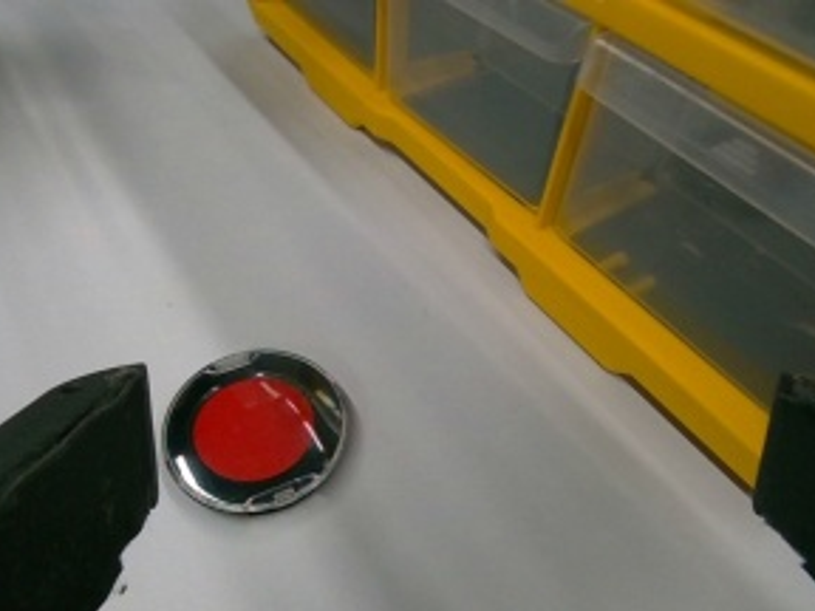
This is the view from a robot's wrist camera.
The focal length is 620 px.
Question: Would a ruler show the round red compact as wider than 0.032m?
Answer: Yep

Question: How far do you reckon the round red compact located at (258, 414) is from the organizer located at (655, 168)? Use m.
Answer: The distance is about 0.154m.

